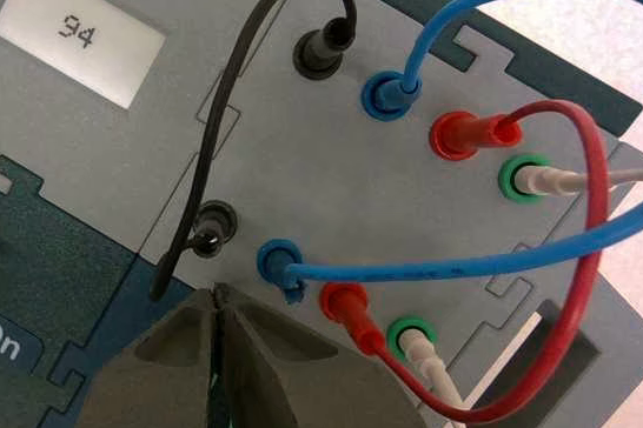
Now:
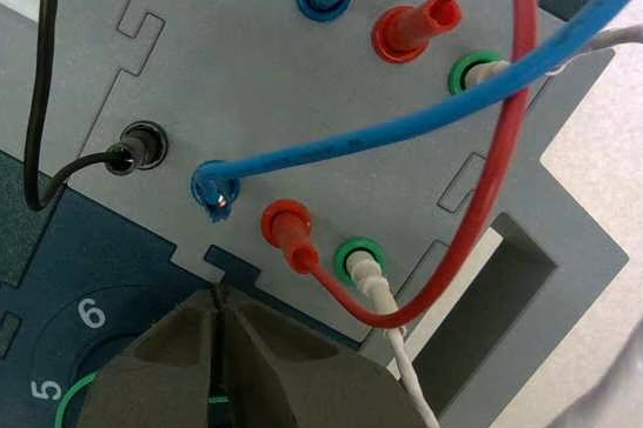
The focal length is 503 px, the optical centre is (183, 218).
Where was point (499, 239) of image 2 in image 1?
[539, 319]
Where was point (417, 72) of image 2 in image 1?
[470, 169]
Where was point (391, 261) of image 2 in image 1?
[442, 339]
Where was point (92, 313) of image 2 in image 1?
hidden
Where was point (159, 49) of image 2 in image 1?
[234, 137]
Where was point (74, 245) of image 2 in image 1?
[142, 310]
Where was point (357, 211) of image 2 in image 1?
[410, 291]
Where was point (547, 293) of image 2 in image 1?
[590, 377]
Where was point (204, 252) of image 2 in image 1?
hidden
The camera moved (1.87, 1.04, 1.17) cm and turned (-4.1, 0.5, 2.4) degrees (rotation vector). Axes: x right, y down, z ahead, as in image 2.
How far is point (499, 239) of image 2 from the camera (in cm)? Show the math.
Match in image 1: (539, 319)
Lens distortion: small
With the camera's turn undone = (539, 319) rotated by (4.1, -0.5, -2.4) degrees = (532, 267)
Disparity in x = 532 - 499 = 33 px
Pixels from centre = 532 - 183 = 349 px
Depth = (focal length · move right - pixels from centre · move ahead) / disparity = (503 · 1.87 - 349 · 1.17) / 33 = (940.61 - 408.33) / 33 = 532.28 / 33 = 16.1 cm
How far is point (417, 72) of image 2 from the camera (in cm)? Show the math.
Match in image 1: (470, 169)
Lens distortion: small
With the camera's turn undone = (470, 169) rotated by (4.1, -0.5, -2.4) degrees = (464, 121)
Disparity in y = 121 - 72 = 49 px
Pixels from centre = 121 - 218 = -97 px
Depth = (focal length · move down - pixels from centre · move ahead) / disparity = (503 · 1.04 - (-97) · 1.17) / 49 = (523.12 - (-113.49)) / 49 = 636.61 / 49 = 13.0 cm
